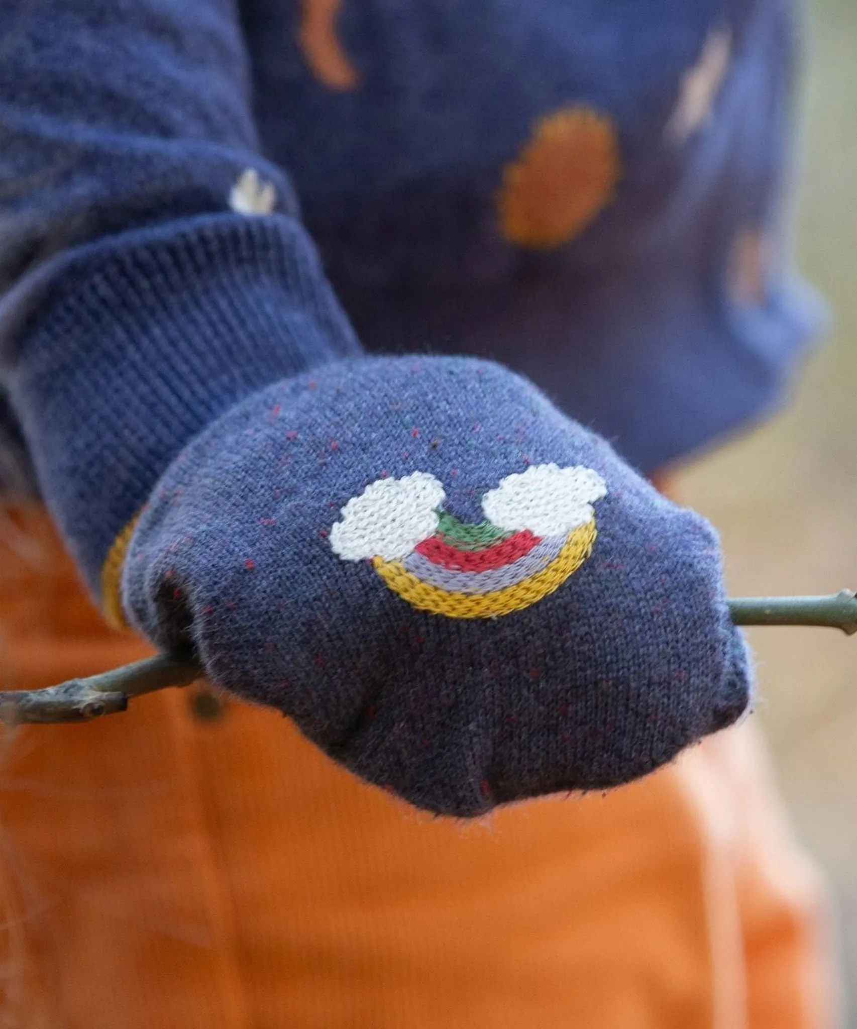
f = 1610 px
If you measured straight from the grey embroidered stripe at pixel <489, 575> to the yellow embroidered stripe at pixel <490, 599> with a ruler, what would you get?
About 0.4 cm
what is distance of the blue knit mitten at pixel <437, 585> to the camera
About 24.4 cm
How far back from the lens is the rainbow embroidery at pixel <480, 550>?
About 24.5 cm
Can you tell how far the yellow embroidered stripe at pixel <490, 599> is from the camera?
About 24.5 cm
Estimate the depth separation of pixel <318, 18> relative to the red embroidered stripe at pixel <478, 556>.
About 9.7 cm
